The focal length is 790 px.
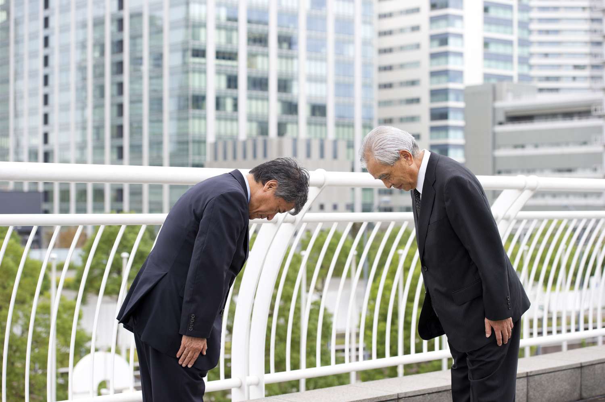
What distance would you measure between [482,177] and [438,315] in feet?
4.58

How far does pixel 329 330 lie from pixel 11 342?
10309mm

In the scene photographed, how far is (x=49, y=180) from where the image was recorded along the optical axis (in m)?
3.21

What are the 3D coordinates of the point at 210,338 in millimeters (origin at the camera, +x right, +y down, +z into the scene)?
(-331, 496, 2832)

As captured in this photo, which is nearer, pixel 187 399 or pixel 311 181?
pixel 187 399

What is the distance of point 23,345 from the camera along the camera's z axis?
2369cm

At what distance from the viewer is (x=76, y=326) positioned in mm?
3629

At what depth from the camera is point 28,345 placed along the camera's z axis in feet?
11.7

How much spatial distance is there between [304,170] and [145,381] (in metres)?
0.97

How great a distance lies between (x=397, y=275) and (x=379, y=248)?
0.38 m

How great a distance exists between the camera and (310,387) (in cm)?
2811

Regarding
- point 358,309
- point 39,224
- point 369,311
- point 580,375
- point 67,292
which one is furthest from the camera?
point 67,292

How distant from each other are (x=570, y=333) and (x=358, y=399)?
2.03 meters

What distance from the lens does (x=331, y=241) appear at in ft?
15.9

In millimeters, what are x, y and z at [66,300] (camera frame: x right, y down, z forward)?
(-9761, 4117, 32688)

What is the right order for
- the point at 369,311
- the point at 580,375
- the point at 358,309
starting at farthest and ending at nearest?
the point at 358,309 > the point at 369,311 > the point at 580,375

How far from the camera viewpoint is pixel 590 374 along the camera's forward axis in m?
5.34

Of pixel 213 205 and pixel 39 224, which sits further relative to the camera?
pixel 39 224

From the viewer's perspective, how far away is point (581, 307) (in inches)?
223

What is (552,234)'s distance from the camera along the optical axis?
538 cm

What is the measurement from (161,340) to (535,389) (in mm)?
3055

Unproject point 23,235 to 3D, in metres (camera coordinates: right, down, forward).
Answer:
(-24.31, 3.04, 68.81)

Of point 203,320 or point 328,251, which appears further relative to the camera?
point 328,251
